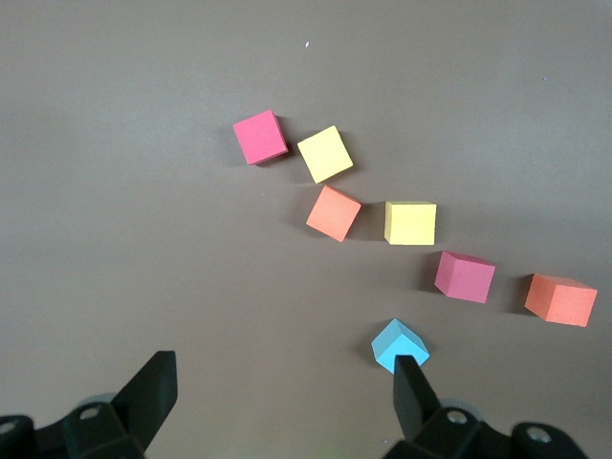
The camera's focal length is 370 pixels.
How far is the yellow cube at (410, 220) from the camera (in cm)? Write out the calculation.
Real size ≈ 6.2 cm
Edges: (410, 202), (410, 244)
Size in the image = 244 − 202 = 42 px
Distance = focal length × real size / size in the image = 370 × 6.2 / 42 = 54.6 cm
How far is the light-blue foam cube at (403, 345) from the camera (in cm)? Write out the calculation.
Real size ≈ 7.3 cm
Edges: (383, 365), (415, 334)
Size in the image = √((415 − 383)² + (365 − 334)²) = 45 px
Distance = focal length × real size / size in the image = 370 × 7.3 / 45 = 60.0 cm
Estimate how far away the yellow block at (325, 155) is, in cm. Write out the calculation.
Real size ≈ 6.3 cm
Edges: (315, 134), (335, 174)
Size in the image = √((335 − 315)² + (174 − 134)²) = 45 px
Distance = focal length × real size / size in the image = 370 × 6.3 / 45 = 51.8 cm
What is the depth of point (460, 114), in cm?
56.7
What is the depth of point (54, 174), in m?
0.60
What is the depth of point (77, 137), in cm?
59.4
